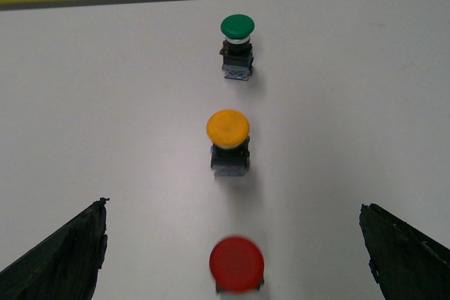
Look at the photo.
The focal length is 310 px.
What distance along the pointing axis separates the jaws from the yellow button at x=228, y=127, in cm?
16.1 cm.
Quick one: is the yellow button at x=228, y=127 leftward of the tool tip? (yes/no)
No.
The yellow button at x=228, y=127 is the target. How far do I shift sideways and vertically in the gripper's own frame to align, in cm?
Right 1.2 cm and down 5.2 cm.
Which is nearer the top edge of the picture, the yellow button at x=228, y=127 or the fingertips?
The yellow button at x=228, y=127.
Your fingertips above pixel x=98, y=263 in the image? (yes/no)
Yes.
